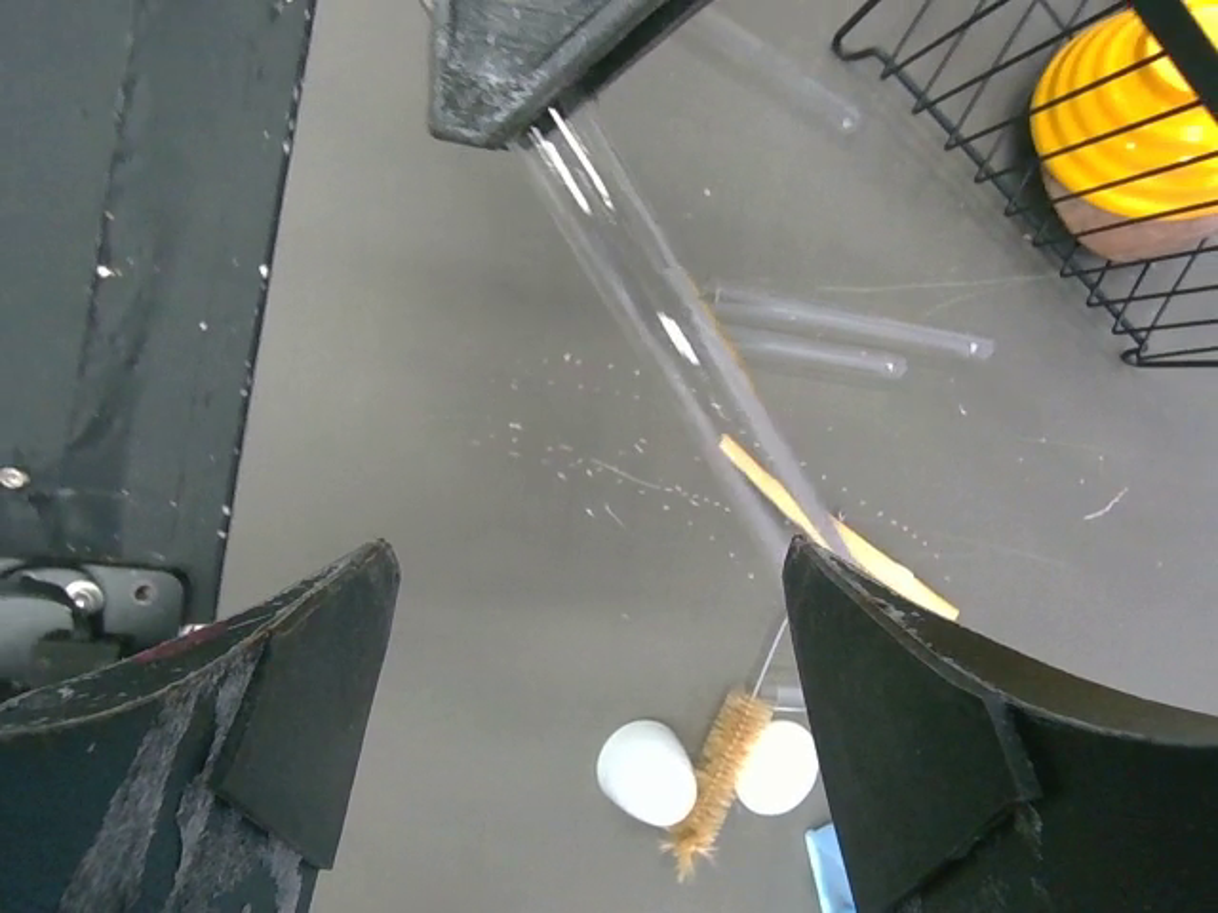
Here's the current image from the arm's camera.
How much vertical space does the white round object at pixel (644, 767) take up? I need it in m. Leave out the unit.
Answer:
0.039
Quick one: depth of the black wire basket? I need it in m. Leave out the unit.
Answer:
0.373
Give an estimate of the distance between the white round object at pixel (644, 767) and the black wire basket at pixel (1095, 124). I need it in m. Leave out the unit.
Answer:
0.390
